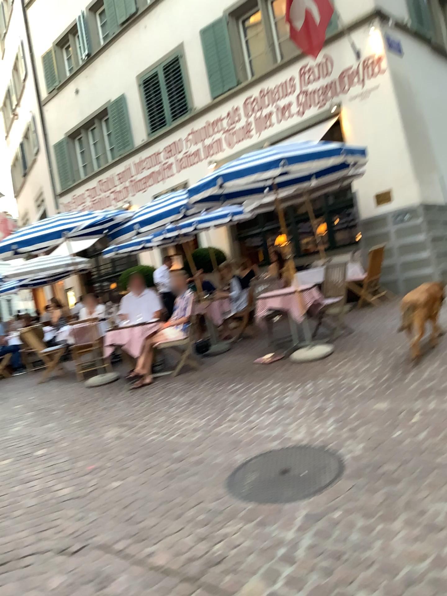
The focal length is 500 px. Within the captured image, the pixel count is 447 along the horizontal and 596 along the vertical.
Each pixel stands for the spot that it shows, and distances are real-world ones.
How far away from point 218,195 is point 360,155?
1.39m

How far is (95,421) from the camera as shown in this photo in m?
4.90

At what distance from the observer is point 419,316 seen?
4312mm

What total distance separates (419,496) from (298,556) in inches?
27.1

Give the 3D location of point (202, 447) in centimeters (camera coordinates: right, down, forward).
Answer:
(-15, 114, 365)

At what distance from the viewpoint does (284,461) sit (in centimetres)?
310

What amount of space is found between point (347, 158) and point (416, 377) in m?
2.02

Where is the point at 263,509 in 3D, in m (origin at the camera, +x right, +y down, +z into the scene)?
(0.21, 1.14, 2.59)

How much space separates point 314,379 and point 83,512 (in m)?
2.43

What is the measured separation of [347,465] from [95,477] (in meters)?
1.80

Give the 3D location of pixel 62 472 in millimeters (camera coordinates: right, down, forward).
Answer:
(-1217, 1382, 3787)

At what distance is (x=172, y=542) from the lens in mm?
2496

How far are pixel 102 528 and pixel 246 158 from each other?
3419 mm

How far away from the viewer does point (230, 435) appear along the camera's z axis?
3762mm

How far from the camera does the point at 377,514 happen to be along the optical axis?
231 cm

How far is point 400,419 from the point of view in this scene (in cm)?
333

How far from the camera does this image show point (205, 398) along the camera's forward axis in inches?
192

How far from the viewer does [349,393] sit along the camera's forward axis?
4.09m
